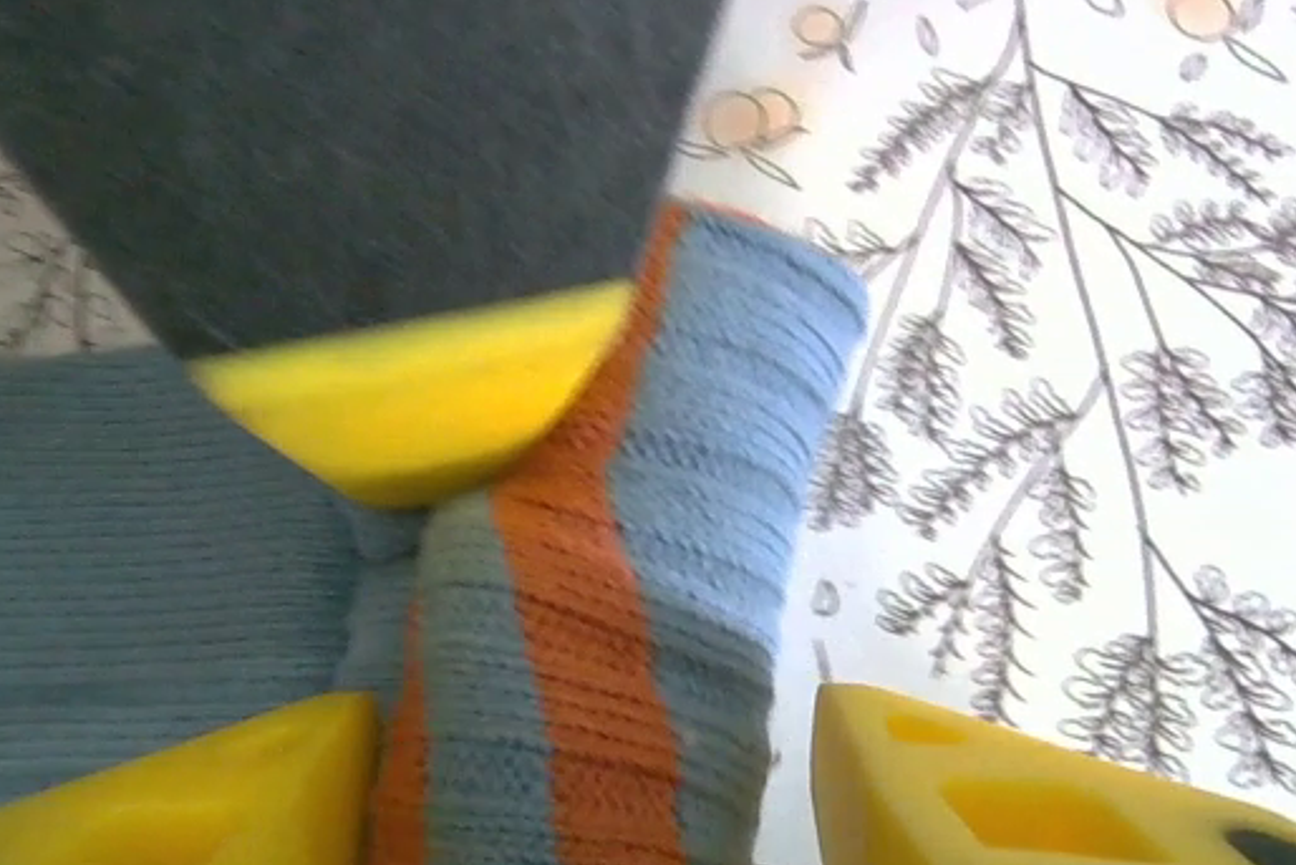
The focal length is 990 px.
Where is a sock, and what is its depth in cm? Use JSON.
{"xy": [573, 770], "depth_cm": 7.8}
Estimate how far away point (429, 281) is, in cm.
7.2
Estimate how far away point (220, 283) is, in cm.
6.7
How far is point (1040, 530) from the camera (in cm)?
12.1
